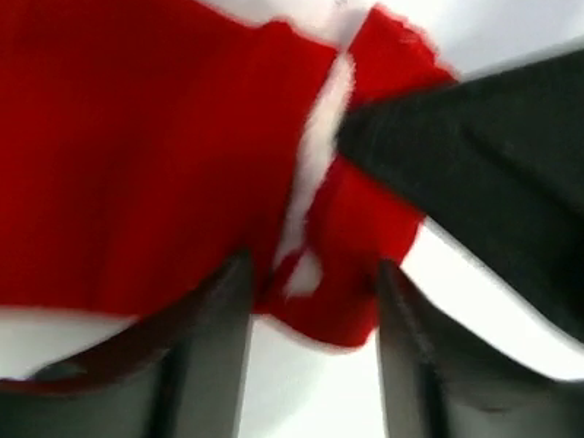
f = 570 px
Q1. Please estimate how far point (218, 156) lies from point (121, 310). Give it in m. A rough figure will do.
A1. Around 0.04m.

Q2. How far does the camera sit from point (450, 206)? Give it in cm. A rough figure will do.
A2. Somewhere near 12cm.

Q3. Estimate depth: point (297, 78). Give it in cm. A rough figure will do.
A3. It's roughly 15cm from the lens.

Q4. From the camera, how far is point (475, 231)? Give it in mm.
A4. It's roughly 121mm from the lens.

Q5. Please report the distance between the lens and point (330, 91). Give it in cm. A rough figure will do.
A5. Around 16cm.

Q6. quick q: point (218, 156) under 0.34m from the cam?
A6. Yes

